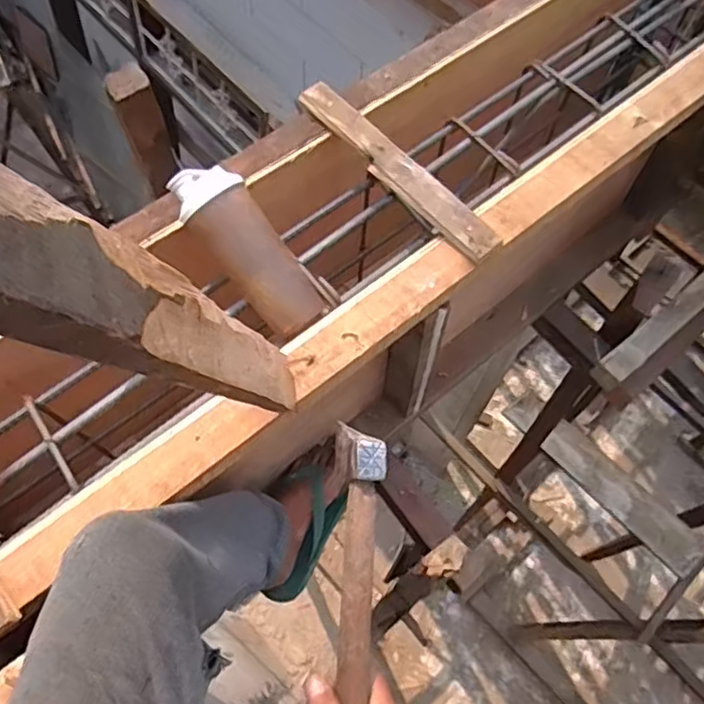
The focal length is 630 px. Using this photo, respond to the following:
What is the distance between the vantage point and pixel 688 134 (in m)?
1.010

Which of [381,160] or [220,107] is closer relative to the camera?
[381,160]

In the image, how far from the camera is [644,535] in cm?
200.3

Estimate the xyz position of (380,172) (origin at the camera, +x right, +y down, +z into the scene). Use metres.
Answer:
(0.035, -0.219, 0.770)

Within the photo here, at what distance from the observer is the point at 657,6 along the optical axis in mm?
1039

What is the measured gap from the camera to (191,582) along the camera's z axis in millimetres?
537

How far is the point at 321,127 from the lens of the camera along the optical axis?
0.806 m

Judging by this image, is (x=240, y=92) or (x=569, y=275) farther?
(x=240, y=92)

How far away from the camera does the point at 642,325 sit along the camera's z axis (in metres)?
1.046

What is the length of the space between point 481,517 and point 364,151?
5.178 ft

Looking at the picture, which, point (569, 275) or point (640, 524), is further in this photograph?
point (640, 524)

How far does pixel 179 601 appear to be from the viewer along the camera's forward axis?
19.62 inches

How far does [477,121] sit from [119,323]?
2.504ft

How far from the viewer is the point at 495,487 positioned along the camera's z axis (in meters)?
2.162

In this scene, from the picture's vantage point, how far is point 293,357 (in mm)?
672

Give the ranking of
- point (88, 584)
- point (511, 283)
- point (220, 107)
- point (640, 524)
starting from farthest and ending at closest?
point (220, 107) > point (640, 524) > point (511, 283) > point (88, 584)

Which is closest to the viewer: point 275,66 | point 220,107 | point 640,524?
point 640,524

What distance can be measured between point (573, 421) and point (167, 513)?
75.32 inches

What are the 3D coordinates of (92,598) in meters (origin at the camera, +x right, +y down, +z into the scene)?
(-0.191, 0.182, 0.464)

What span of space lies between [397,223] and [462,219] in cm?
28.0

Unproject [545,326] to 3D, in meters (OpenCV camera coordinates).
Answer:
(0.357, -0.047, 1.161)

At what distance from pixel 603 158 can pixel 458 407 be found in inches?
82.26

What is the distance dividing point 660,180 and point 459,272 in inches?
23.67
